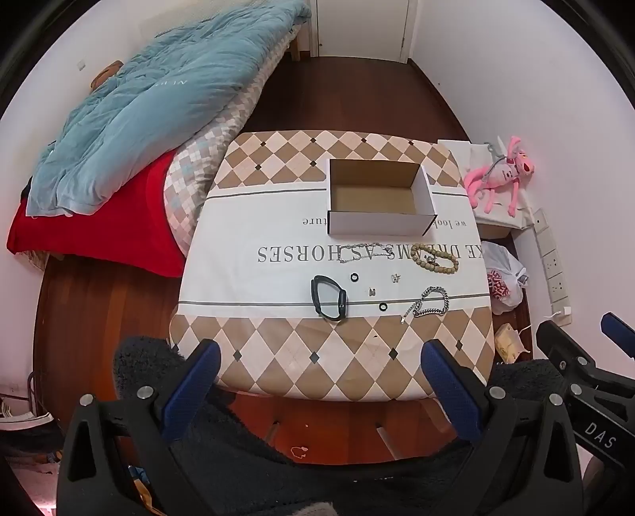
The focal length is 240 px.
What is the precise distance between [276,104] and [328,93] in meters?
0.37

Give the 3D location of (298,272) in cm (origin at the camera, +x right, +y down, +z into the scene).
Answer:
(-3.4, 0.4, 40.3)

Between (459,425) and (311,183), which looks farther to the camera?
(311,183)

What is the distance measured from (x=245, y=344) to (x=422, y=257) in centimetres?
33.6

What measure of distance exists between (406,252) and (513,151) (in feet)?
2.61

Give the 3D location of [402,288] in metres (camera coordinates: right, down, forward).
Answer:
(0.139, 0.032, 0.387)

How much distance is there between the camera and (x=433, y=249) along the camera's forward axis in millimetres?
412

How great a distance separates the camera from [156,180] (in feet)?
1.42

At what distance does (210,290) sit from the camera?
0.39m

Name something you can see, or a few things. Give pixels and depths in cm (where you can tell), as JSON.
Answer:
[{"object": "heavy silver chain bracelet", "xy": [429, 304]}, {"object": "open white cardboard box", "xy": [379, 224], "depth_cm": 39.3}, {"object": "thin silver necklace", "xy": [363, 253]}, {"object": "cloth-covered table", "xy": [278, 357], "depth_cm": 35.2}, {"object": "teal duvet", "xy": [151, 107], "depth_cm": 38.1}, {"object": "black smart band", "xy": [330, 297]}]

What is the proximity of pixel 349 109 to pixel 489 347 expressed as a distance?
147.9 centimetres

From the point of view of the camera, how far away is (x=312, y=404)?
2.300 ft

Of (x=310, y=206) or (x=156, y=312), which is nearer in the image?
(x=310, y=206)

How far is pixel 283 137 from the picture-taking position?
53.1 centimetres

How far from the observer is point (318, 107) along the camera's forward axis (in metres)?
1.29

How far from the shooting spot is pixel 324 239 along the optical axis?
42.4cm

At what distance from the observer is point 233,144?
530mm

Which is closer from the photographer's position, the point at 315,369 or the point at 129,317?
the point at 315,369
